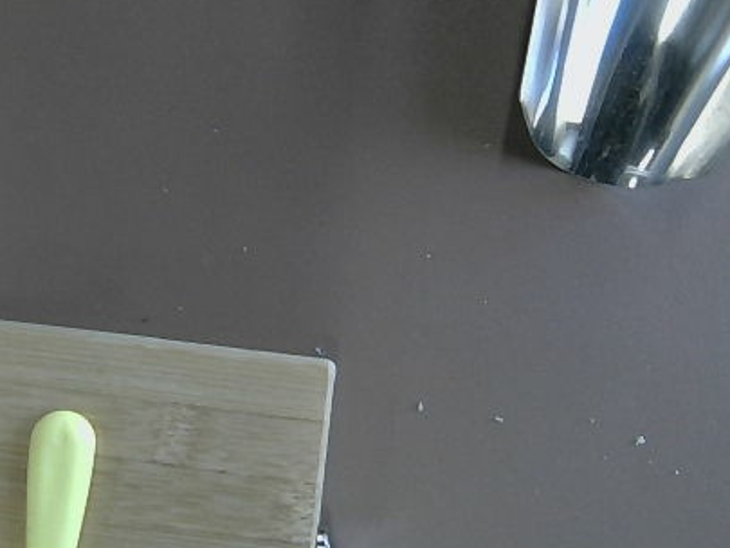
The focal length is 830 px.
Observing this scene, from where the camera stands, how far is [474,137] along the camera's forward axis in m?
0.30

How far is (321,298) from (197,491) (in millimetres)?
83

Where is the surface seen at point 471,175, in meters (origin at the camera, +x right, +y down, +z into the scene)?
(0.039, -0.036, 0.306)

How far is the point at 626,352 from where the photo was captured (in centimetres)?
30.8

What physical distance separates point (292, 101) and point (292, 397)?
10.7 centimetres

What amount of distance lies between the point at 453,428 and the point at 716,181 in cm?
13.1

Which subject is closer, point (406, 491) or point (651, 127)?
point (651, 127)

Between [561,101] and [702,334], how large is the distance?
0.329ft

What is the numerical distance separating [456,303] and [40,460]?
0.16m

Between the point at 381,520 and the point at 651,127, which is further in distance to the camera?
the point at 381,520

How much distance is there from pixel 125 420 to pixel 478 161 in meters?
0.16

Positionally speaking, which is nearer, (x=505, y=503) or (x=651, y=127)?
(x=651, y=127)

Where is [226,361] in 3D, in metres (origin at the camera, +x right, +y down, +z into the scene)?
(-0.049, 0.031, 0.294)

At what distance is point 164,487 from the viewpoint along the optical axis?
0.29 meters

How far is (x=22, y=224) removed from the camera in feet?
1.01

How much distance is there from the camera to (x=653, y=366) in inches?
12.13

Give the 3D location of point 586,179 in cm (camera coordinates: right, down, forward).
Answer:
(8.0, -3.4, 30.5)

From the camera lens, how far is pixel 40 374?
0.960ft

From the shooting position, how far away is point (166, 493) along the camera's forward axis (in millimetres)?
294

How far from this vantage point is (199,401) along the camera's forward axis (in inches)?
11.55

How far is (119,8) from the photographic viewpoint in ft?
1.00
